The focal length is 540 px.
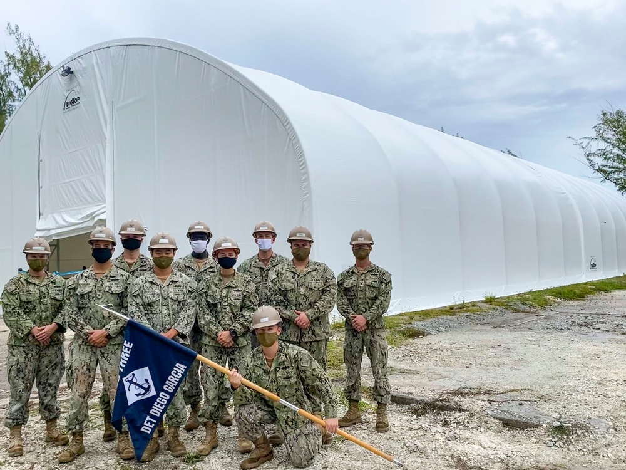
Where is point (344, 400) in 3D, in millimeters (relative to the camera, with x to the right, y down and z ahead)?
(321, 1677, 5477)

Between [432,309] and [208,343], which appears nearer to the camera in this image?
[208,343]

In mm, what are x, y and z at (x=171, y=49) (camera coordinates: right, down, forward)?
(-3228, -4211, 12266)

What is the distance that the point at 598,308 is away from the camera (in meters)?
12.9

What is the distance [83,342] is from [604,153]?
2759 cm

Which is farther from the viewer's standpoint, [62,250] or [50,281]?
[62,250]

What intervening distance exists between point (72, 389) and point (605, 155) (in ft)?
90.9

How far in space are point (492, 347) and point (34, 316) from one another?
20.6 feet

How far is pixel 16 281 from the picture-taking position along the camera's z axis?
445 cm

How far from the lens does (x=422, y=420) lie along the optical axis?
15.8ft

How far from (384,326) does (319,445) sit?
1341 mm

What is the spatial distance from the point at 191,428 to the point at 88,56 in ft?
40.7

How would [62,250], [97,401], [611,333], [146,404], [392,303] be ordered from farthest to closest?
[62,250]
[392,303]
[611,333]
[97,401]
[146,404]

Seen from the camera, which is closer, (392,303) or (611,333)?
(611,333)

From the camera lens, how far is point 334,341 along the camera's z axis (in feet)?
28.0

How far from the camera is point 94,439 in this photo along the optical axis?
180 inches

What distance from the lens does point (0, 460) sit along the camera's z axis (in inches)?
165

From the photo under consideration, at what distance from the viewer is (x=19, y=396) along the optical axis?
435 centimetres

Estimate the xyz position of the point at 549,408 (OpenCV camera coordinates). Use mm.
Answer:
(2157, 1580, 4918)

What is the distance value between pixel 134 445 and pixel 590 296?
15756 mm

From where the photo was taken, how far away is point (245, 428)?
397 cm

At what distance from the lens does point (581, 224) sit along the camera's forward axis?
21.0m

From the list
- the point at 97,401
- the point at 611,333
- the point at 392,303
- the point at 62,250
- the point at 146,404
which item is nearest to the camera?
the point at 146,404
